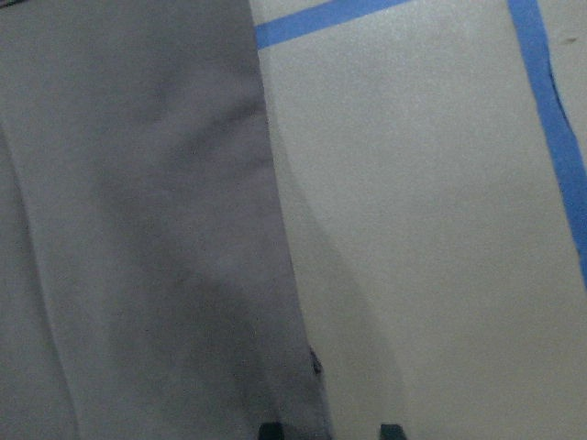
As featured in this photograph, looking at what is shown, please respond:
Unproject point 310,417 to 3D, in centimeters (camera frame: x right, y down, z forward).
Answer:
(0.6, 7.6, 16.2)

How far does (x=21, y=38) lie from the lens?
0.195 m

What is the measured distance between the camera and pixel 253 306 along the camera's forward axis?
169mm

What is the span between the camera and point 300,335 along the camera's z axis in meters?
0.166

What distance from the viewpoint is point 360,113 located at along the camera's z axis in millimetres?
167

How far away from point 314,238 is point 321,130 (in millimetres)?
43

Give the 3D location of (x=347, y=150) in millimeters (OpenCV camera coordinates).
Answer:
(21, -27, 167)

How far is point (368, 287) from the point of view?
6.40 inches

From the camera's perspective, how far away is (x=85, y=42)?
0.614ft

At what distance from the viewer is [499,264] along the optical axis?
154 millimetres

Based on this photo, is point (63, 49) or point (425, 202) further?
point (63, 49)

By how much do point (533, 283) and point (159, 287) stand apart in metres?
0.144

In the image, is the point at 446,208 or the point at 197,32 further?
the point at 197,32

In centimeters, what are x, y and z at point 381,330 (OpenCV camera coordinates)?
(3.3, 4.2, 16.1)

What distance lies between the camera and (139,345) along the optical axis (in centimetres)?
17.6

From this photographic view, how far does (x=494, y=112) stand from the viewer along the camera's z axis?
0.157 m

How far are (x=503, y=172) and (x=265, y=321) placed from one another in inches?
4.18

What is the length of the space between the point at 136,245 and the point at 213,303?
4.2cm

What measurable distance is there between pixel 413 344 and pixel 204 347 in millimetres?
82

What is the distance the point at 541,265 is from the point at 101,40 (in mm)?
200

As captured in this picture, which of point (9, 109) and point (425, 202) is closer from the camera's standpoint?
point (425, 202)
